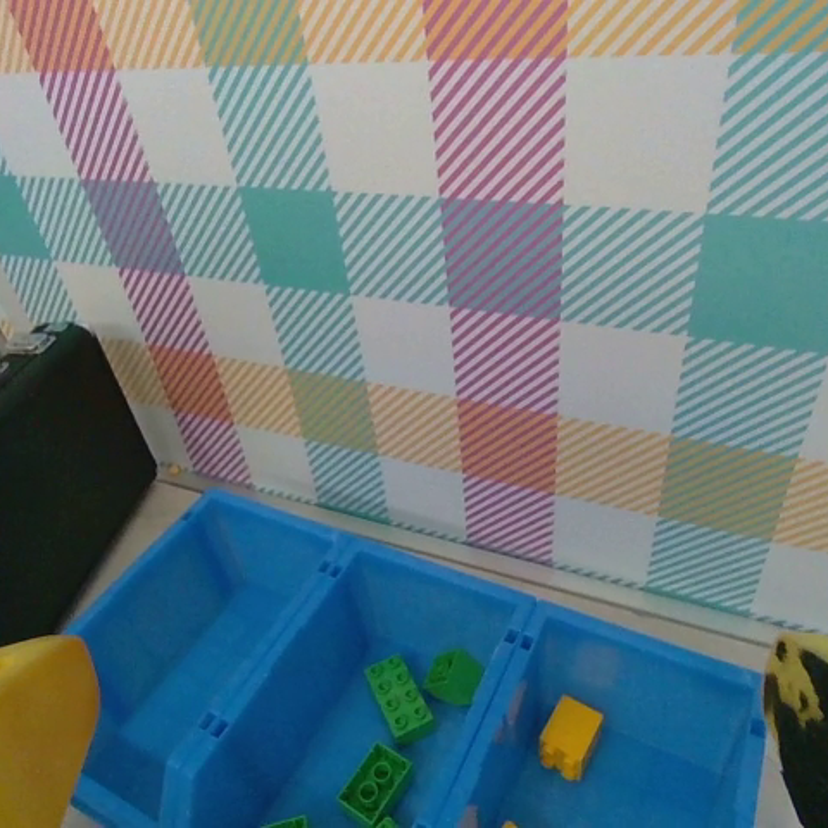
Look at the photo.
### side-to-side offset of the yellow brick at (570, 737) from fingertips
Approximately 10.5cm to the right.

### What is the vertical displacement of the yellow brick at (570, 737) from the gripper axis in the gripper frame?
About 34.1cm down.

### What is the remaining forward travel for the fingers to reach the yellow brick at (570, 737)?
Around 26.0cm forward.

